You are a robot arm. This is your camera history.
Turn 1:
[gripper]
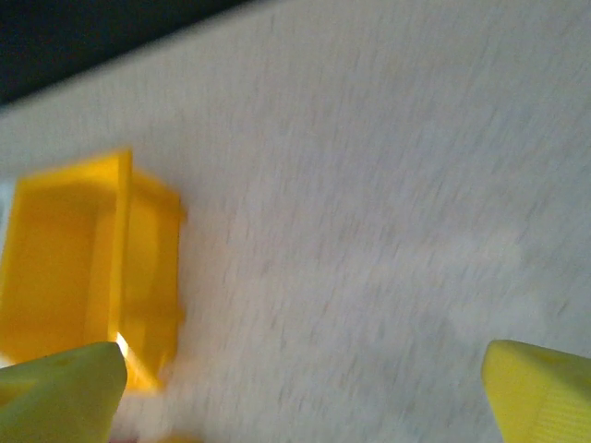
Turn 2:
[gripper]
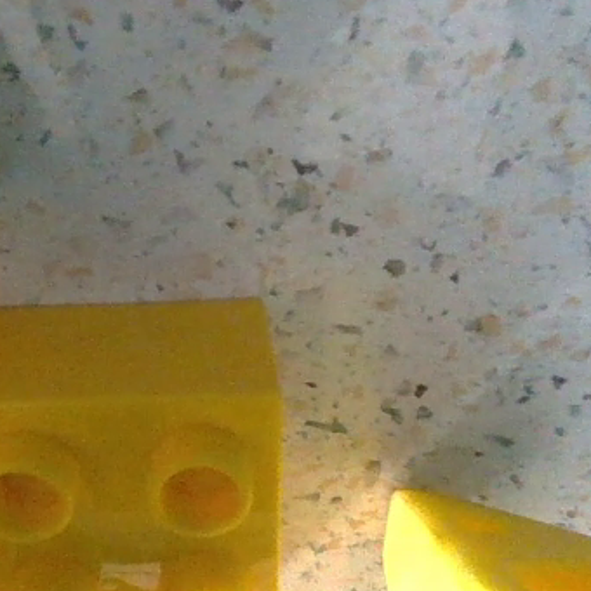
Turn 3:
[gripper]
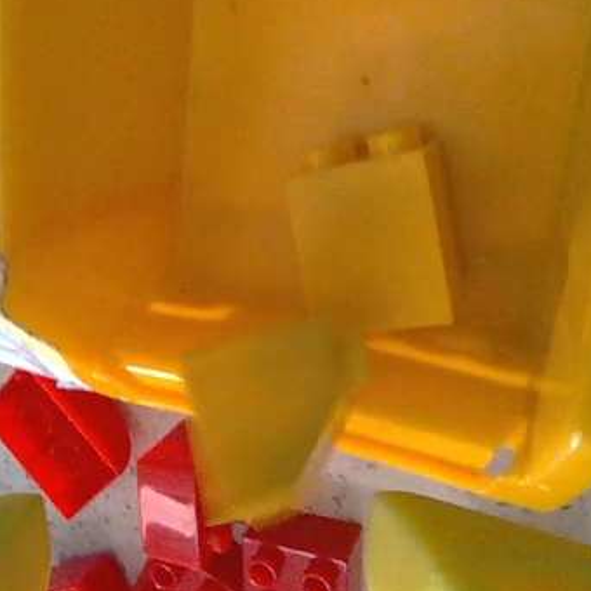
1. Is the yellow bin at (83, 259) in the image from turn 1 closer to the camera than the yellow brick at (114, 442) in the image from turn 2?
no
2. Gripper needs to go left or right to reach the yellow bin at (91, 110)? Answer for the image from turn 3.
left
